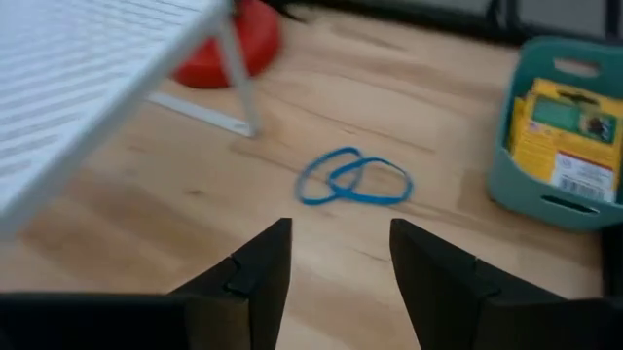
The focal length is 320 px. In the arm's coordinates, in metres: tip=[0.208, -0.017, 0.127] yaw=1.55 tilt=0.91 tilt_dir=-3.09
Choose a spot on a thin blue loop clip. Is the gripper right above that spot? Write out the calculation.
Thin blue loop clip: pixel (343, 192)
Spot straight below the gripper: (343, 304)
Gap right in the image ≈ 0.003 m
Gap up in the image ≈ 0.093 m
Image right, in the arm's axes = (cos(yaw), sin(yaw)) = (cos(1.55), sin(1.55)) = (0.021, 1.000)
Image up, in the arm's axes = (-sin(yaw), cos(yaw)) = (-1.000, 0.021)
Move = gap right × image right + gap up × image up = 0.003 × (0.021, 1.000) + 0.093 × (-1.000, 0.021) = (-0.093, 0.005) m
New position = tip + move = (0.208, -0.017) + (-0.093, 0.005) = (0.115, -0.012) m
Distance to move = √((-0.093)² + 0.005²) = 0.093 m
Lined up (within 0.02 m)? 0.093 ≥ 0.02, so no
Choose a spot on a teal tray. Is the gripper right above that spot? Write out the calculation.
Teal tray: pixel (529, 195)
Spot straight below the gripper: (343, 304)
Gap right in the image ≈ 0.137 m
Gap up in the image ≈ 0.067 m
Image right, in the arm's axes = (cos(yaw), sin(yaw)) = (cos(1.55), sin(1.55)) = (0.021, 1.000)
Image up, in the arm's axes = (-sin(yaw), cos(yaw)) = (-1.000, 0.021)
Move = gap right × image right + gap up × image up = 0.137 × (0.021, 1.000) + 0.067 × (-1.000, 0.021) = (-0.064, 0.138) m
New position = tip + move = (0.208, -0.017) + (-0.064, 0.138) = (0.144, 0.121) m
Distance to move = √((-0.064)² + 0.138²) = 0.152 m
Lined up (within 0.02 m)? 0.152 ≥ 0.02, so no
